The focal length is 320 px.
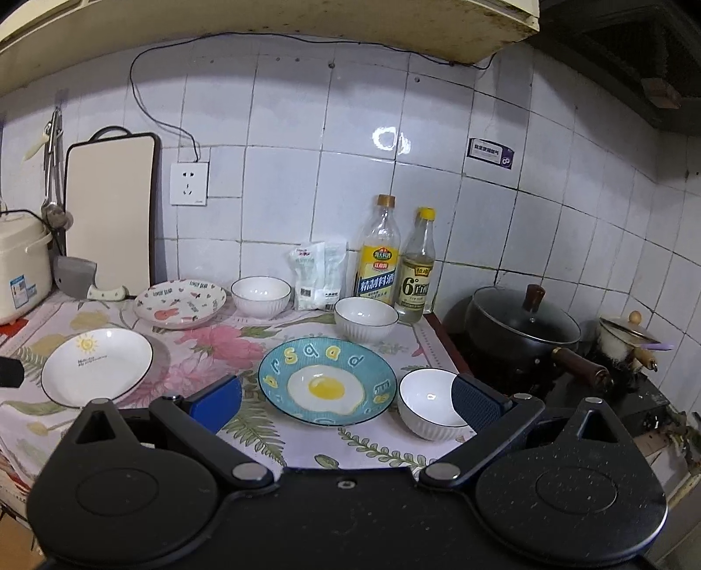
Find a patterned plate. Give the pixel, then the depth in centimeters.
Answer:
(180, 303), 63.6 centimeters

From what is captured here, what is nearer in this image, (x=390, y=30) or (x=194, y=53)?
(x=390, y=30)

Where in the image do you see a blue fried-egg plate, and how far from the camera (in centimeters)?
[327,382], 48.6 centimeters

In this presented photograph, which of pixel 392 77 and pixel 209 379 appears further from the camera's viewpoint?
pixel 392 77

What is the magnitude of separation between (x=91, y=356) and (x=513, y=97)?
0.990 meters

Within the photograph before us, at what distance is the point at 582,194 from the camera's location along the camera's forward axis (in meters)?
0.660

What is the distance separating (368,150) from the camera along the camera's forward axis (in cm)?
60.2

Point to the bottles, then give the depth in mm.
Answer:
(377,272), 653 mm

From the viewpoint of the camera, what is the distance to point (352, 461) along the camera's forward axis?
0.363m

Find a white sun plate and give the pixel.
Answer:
(97, 365)

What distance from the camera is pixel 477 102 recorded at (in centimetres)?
56.1

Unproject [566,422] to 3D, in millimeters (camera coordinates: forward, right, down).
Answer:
(73, 63, 33)

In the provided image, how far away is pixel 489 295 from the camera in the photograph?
64.7cm

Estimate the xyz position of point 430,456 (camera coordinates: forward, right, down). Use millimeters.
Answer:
(379, 108, 195)

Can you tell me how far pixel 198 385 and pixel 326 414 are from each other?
0.193 metres

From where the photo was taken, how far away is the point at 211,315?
604 millimetres

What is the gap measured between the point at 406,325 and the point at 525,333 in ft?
0.848

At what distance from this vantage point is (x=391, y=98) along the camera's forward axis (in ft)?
1.819

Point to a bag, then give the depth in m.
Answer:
(317, 276), 0.669 m

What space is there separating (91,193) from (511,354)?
36.79 inches

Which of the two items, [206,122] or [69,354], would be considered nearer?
[69,354]

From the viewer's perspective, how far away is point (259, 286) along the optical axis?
2.197 ft

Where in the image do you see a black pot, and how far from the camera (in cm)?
[523,324], 54.2 cm
